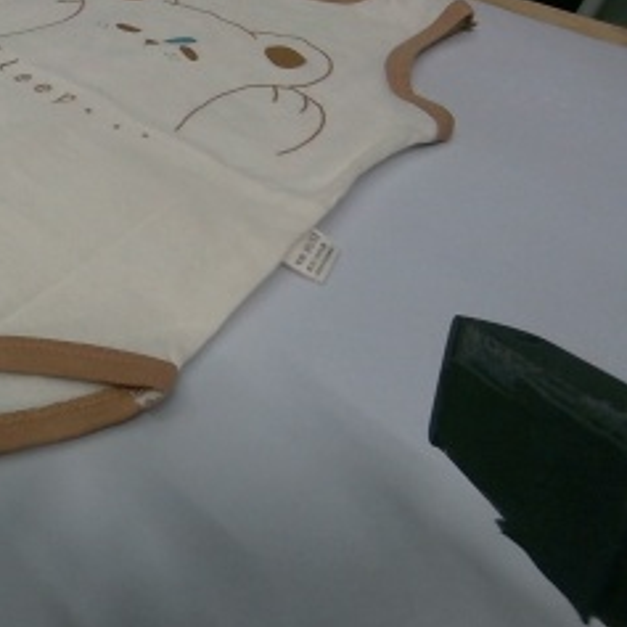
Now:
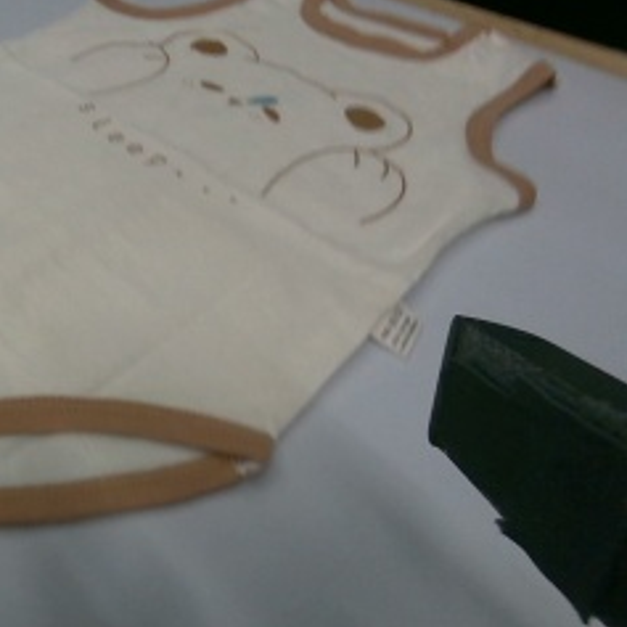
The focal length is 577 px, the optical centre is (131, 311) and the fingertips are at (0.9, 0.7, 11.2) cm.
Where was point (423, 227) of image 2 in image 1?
[341, 157]
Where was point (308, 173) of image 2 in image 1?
[224, 108]
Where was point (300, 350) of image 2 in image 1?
[210, 279]
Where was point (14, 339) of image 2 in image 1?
out of view
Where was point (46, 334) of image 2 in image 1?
out of view
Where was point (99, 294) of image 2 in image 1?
out of view
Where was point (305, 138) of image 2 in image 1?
[223, 76]
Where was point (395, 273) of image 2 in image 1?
[311, 201]
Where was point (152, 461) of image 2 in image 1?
[44, 397]
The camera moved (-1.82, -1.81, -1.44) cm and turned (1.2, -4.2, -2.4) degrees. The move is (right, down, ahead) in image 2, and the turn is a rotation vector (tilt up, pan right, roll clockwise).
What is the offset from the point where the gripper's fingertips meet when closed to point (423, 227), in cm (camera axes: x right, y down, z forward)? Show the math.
Same point in image 1: (341, 157)
Lens distortion: small
With the camera's turn undone = (341, 157) rotated by (-1.2, 4.2, 2.4) degrees = (395, 175)
Parallax in y = 175 - 227 = -52 px
Pixels from centre = 175 - 311 = -136 px
Depth = (focal length * move down - pixels from centre * move ahead) / parallax = (577 * (-1.81) - (-136) * (-1.44)) / (-52) = (-1044.37 - 195.84) / (-52) = -1240.21 / (-52) = 23.9 cm
Right of the camera = (x - centre x) * depth / focal length = (423 - 131) * 23.9 / 577 = 12.1 cm
Down from the camera = (y - centre y) * depth / focal length = (227 - 311) * 23.9 / 577 = -3.5 cm
Offset = (right, down, depth) - fingertips = (12.1, -3.5, 23.9) - (0.9, 0.7, 11.2) = (11.2, -4.2, 12.7) cm
Would closing now pinch that exact spot? no
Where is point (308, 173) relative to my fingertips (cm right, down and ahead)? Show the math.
Same point in image 1: (224, 108)
Lens distortion: small
With the camera's turn undone = (224, 108) rotated by (-1.2, 4.2, 2.4) degrees = (275, 124)
Parallax in y = 124 - 173 = -49 px
Pixels from centre = 124 - 311 = -187 px
Depth = (focal length * move down - pixels from centre * move ahead) / parallax = (577 * (-1.81) - (-187) * (-1.44)) / (-49) = (-1044.37 - 269.28) / (-49) = -1313.65 / (-49) = 26.8 cm
Right of the camera = (x - centre x) * depth / focal length = (308 - 131) * 26.8 / 577 = 8.2 cm
Down from the camera = (y - centre y) * depth / focal length = (173 - 311) * 26.8 / 577 = -6.4 cm
Offset = (right, down, depth) - fingertips = (8.2, -6.4, 26.8) - (0.9, 0.7, 11.2) = (7.3, -7.1, 15.6) cm
Would closing now pinch that exact spot? no
